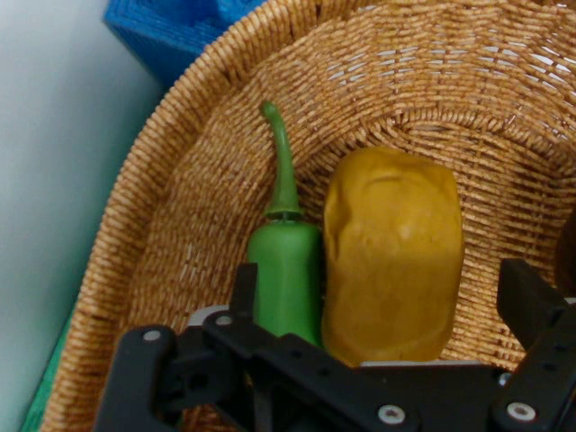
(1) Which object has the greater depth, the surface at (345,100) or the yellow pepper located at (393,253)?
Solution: surface at (345,100)
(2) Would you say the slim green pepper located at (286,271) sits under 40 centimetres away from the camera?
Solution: yes
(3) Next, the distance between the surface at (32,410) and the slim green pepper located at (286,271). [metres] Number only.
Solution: 0.353
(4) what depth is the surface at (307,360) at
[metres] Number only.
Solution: 0.112
